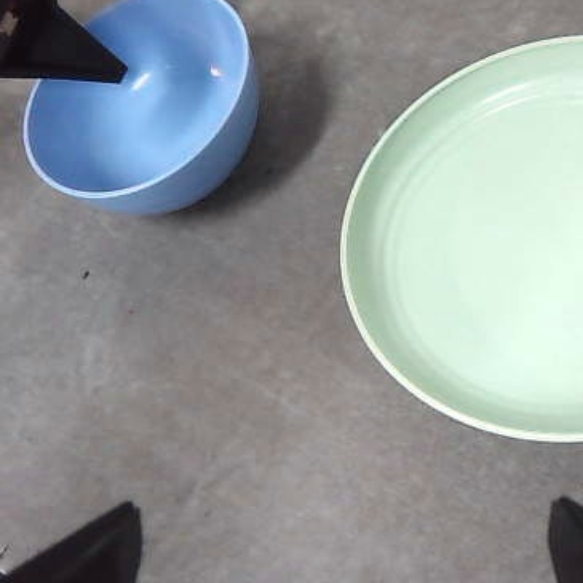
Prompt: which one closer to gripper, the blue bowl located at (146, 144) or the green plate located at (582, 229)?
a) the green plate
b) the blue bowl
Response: a)

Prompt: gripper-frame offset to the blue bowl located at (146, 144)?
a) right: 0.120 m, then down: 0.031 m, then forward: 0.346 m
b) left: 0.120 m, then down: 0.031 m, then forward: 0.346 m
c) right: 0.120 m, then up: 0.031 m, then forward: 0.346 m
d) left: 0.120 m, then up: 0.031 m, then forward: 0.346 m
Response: d)

